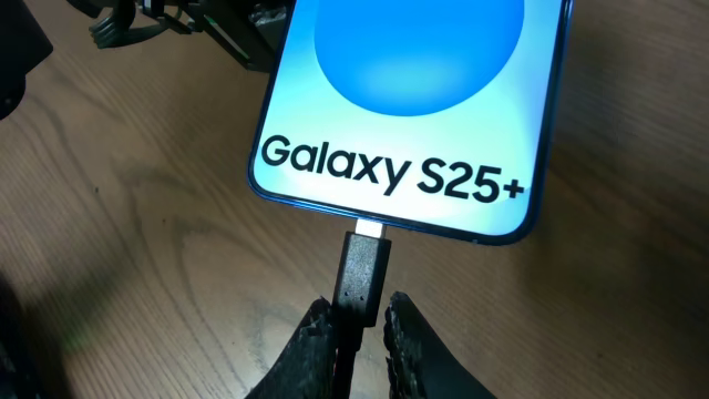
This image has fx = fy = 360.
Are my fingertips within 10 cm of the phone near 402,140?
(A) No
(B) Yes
(B) Yes
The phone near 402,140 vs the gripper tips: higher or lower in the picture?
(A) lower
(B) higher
(B) higher
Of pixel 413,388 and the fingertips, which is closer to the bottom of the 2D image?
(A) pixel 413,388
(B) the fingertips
(A) pixel 413,388
